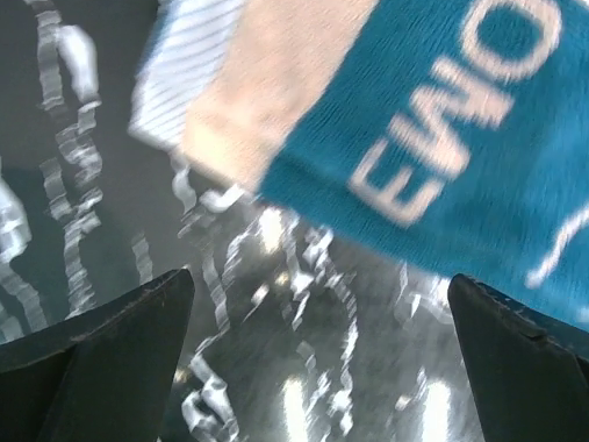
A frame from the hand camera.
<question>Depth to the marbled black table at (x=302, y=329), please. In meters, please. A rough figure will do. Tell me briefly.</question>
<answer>0.22 metres from the camera.</answer>
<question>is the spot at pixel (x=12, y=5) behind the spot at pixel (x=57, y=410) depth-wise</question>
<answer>Yep</answer>
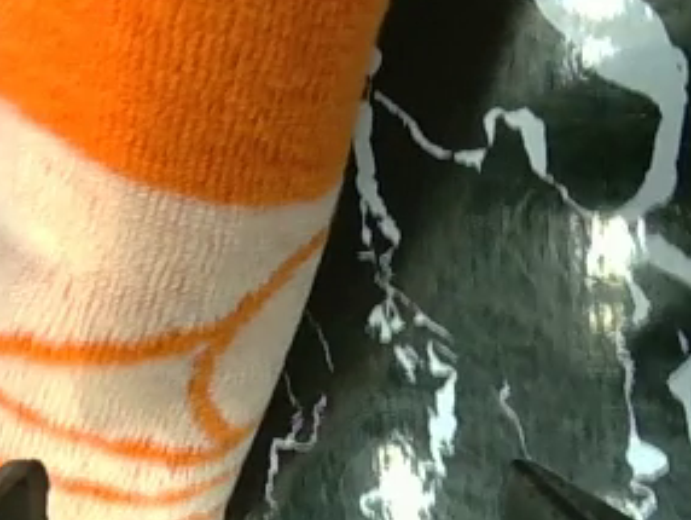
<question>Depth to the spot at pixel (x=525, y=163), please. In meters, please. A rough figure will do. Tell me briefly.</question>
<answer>0.15 metres from the camera.</answer>
